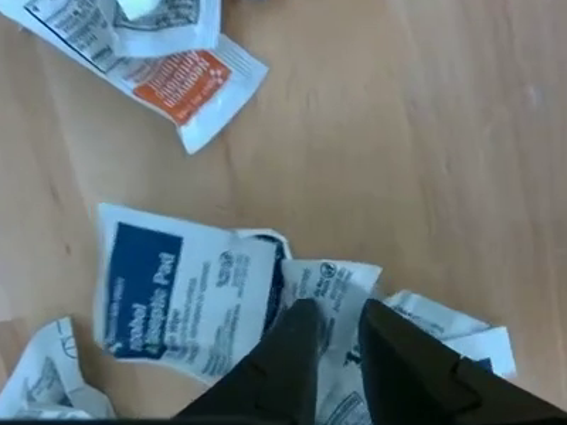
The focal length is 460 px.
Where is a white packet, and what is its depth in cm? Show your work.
Position in the image: (184, 274)
Edges: (159, 363), (191, 223)
Size in the image = √((191 - 159)² + (363 - 223)²) = 144 px
Physical size ≈ 3.8 cm
Depth = focal length × physical size / size in the image = 460 × 3.8 / 144 = 12.1 cm
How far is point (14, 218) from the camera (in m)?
0.13
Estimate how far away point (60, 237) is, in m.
0.13
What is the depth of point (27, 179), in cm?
12.9
